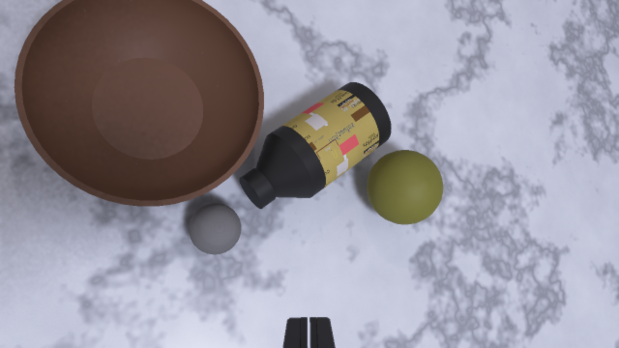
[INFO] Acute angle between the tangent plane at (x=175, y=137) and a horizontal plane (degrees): 0
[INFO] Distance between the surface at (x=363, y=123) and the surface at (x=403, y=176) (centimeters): 5.5
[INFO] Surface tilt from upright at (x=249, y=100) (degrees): 30
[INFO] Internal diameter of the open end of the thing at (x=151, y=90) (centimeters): 15.6
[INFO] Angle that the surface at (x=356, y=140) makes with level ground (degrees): 24
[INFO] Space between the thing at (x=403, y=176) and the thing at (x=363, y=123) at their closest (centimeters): 0.9
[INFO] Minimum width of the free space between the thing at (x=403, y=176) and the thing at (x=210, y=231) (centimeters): 11.5
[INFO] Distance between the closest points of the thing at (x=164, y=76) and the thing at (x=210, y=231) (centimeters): 1.6
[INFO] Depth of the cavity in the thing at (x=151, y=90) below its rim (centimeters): 4.3
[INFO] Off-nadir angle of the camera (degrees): 22
